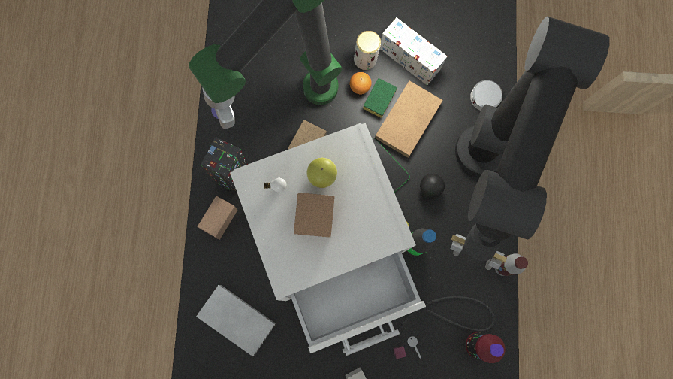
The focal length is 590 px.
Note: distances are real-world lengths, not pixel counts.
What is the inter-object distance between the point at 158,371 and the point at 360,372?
1.265 m

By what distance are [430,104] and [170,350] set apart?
1.520 metres

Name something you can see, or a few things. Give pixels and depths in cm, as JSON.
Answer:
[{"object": "can", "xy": [486, 94], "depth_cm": 166.5}, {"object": "bottle", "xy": [485, 347], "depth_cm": 143.2}, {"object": "box", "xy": [223, 162], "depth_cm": 141.5}]

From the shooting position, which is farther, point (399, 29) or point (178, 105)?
point (178, 105)

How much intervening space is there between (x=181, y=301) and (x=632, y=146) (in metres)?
2.129

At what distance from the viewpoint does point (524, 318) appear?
251.1cm

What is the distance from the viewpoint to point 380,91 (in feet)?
5.463

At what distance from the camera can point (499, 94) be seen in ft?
5.468

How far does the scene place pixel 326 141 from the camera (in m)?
1.255

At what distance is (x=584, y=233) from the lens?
101.95 inches

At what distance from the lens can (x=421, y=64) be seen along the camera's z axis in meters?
1.616

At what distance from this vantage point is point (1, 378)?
2394 mm

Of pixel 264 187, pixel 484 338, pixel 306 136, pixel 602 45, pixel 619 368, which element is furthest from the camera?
pixel 619 368

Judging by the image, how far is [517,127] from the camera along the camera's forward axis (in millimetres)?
1130

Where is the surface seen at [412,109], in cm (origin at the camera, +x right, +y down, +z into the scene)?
(21.4, -22.4, 165.9)

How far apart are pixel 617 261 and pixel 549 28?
1808 millimetres

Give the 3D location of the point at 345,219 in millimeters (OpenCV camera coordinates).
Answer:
(18, 61, 1225)

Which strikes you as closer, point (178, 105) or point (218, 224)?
point (218, 224)
